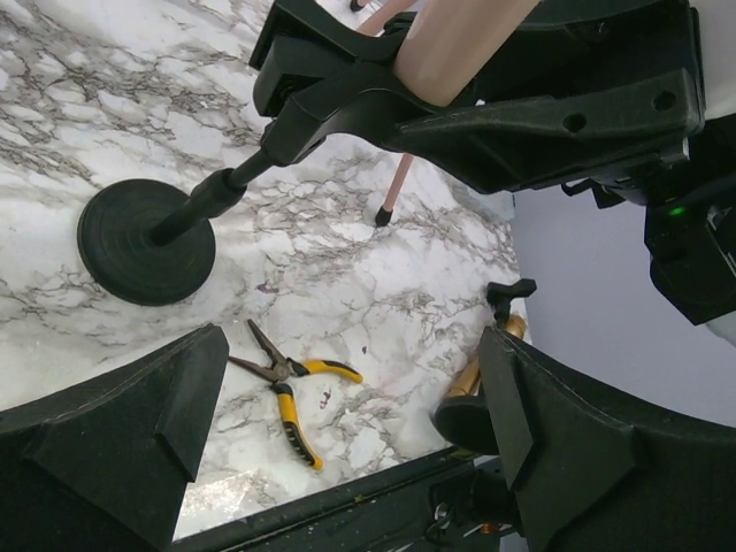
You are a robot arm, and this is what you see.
### Of the surface at 556,37 and the surface at 114,510, which lies nearer to the camera?
The surface at 114,510

### Of the surface at 36,380 and the surface at 510,472, which lies nearer to the camera?
The surface at 510,472

### Of the surface at 305,40 and the surface at 430,436, which lies nearer to the camera?
The surface at 305,40

### From the camera, how far is the surface at 39,160, in centimeters? Round it.
About 34 cm

### What's the straight distance from the surface at 114,510 over to the surface at 556,37, in centimeters? Round it.
About 24 cm

### Could you work out the distance between the surface at 39,160 and the surface at 36,380, in centimeters? Round it.
About 17 cm

### How far off is the surface at 305,40 from the surface at 510,472, in centimeters? Round it.
About 17 cm

